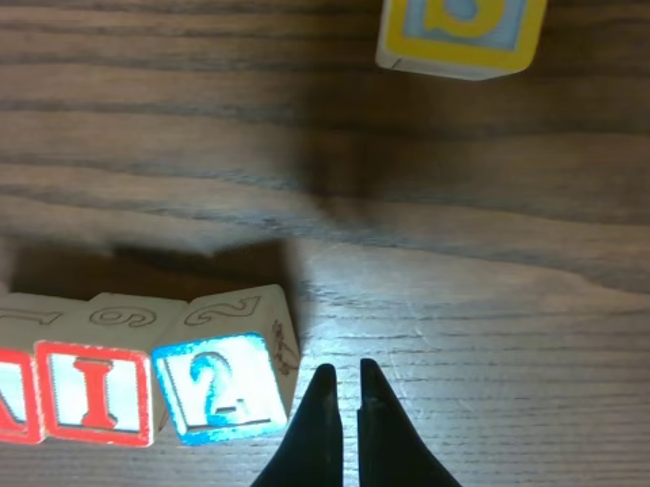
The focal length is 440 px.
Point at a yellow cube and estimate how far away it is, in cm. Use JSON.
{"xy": [462, 33], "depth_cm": 8.6}
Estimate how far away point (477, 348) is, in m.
0.14
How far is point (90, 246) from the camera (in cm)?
13.3
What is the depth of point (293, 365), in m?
0.13
